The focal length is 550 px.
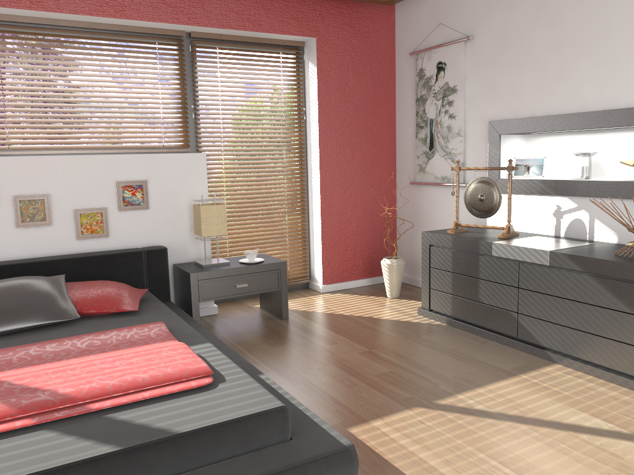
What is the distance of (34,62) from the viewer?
11.8 ft

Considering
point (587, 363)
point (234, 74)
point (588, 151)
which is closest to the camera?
point (587, 363)

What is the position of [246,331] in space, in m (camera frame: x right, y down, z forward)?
(-0.47, 0.63, 3.69)

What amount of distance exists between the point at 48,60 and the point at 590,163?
3.61m

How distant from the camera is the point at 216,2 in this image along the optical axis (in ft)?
13.1

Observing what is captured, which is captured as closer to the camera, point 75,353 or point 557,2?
point 75,353

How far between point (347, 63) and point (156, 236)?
213 cm

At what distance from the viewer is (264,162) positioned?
4.50 metres

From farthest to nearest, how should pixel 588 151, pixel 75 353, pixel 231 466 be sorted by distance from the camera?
1. pixel 588 151
2. pixel 75 353
3. pixel 231 466

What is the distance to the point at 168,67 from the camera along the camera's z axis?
410cm

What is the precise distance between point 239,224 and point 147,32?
5.16 feet

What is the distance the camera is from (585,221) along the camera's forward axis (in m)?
3.38

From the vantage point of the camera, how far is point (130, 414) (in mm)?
1826

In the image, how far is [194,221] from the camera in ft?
12.6

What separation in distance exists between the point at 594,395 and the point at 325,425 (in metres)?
1.41

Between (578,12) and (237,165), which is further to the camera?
(237,165)

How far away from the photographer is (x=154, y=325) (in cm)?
267

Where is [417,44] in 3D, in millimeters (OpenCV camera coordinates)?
(835, -1601, 4557)

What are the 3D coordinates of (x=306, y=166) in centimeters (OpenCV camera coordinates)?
(-9, -62, 474)

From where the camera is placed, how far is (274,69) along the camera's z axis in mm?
4473

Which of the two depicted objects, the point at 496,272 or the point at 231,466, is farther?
the point at 496,272

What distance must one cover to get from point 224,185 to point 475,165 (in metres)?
1.96

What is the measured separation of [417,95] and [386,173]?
73cm
